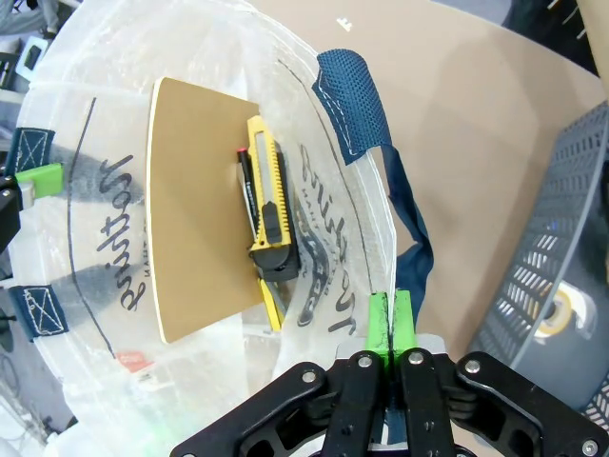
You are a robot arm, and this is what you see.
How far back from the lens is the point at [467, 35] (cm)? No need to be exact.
It's roughly 34 centimetres from the lens.
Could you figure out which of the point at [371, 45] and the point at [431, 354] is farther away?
The point at [371, 45] is deeper.
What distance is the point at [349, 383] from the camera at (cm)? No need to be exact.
Around 9 centimetres.
